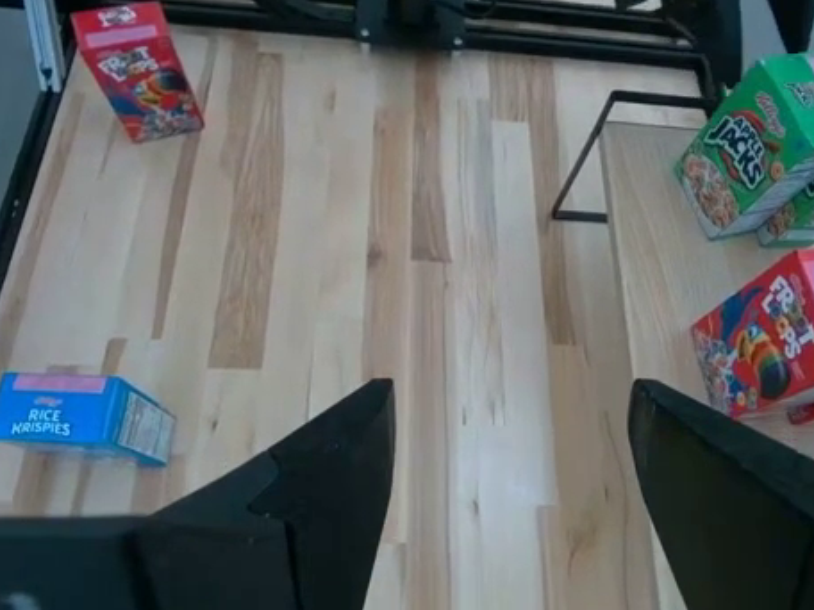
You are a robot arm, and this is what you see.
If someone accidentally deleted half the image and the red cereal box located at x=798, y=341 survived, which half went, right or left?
left
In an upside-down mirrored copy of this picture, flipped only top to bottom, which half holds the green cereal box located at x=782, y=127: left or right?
right
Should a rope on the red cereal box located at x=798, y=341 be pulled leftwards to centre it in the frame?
yes
